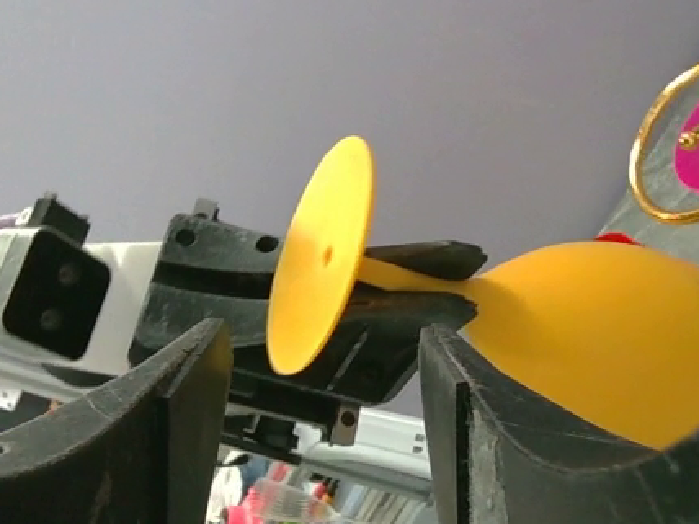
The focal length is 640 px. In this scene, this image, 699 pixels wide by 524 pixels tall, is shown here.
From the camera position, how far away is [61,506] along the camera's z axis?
0.06m

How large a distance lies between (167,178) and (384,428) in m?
0.36

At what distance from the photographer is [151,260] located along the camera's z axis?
251 mm

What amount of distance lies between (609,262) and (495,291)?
0.135 feet

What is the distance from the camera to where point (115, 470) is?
0.08m

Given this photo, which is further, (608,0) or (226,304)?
(608,0)

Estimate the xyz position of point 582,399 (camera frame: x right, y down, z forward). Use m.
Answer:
(0.072, 0.042, 0.198)

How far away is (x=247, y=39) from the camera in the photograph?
65.5cm

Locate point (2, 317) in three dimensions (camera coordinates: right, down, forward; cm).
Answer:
(-11.7, 1.9, 21.5)

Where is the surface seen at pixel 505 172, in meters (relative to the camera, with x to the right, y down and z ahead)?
(0.179, -0.103, 0.738)

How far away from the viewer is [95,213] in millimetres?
713

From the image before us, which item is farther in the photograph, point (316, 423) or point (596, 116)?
point (596, 116)

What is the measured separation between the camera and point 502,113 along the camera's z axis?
709mm

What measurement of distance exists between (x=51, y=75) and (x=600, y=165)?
610 millimetres

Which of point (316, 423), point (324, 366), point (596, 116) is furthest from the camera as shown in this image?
point (596, 116)

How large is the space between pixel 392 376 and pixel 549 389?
0.192 ft

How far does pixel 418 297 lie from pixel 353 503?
3.130 feet

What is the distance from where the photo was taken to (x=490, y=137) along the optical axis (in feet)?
2.36

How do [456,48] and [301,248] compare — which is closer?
[301,248]

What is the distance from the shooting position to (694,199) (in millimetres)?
636

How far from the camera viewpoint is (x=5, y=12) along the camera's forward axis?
0.62 m

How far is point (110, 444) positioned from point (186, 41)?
2.092 ft

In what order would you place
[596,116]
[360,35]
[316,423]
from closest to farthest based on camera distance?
[316,423] → [360,35] → [596,116]
